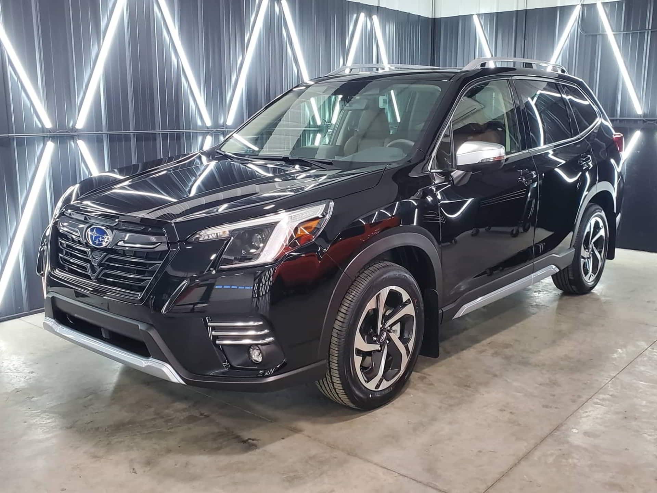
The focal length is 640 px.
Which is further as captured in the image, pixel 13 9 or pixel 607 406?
pixel 13 9

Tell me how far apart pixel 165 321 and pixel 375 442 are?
3.50ft

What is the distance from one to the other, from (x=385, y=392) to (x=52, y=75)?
3.30 metres

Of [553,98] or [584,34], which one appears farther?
[584,34]

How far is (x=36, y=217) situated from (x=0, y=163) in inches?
18.2

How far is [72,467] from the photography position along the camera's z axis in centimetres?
264

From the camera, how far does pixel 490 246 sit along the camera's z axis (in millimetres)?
3543

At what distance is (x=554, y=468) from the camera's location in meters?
2.60

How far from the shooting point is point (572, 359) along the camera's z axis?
377 cm

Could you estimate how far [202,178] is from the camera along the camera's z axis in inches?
123

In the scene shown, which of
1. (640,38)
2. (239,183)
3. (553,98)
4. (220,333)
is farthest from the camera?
(640,38)

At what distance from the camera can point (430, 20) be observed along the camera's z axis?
8398 millimetres

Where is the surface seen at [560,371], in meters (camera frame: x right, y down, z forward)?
(1.31, 0.70, 3.60)

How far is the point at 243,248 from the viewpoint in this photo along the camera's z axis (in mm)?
2541

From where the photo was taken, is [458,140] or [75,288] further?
[458,140]

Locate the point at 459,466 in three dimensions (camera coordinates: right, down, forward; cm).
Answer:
(54, 90, 261)

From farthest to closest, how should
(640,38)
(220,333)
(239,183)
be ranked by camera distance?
1. (640,38)
2. (239,183)
3. (220,333)

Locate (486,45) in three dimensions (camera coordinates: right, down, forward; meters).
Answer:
(1.97, -2.50, 7.92)

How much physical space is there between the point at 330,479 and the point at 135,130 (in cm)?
356

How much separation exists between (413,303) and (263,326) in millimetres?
914

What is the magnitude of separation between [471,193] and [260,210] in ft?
4.21

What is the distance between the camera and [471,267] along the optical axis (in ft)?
11.4

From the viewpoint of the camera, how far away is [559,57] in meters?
7.18
